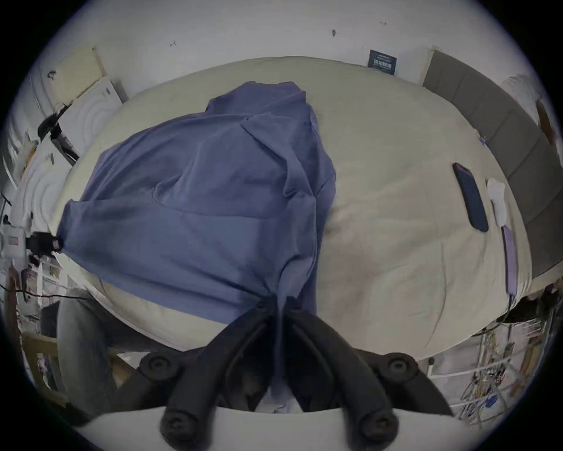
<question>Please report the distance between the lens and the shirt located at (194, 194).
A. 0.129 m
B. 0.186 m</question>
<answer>B.</answer>
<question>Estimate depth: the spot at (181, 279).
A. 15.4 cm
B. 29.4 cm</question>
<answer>A.</answer>
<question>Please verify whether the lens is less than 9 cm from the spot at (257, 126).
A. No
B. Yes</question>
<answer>A.</answer>
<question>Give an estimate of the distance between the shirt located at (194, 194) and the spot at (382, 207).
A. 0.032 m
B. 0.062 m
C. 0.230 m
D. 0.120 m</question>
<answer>C.</answer>
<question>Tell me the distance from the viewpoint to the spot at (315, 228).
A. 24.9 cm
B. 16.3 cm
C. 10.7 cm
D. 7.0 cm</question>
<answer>B.</answer>
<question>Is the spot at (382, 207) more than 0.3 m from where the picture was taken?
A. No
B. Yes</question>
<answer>A.</answer>
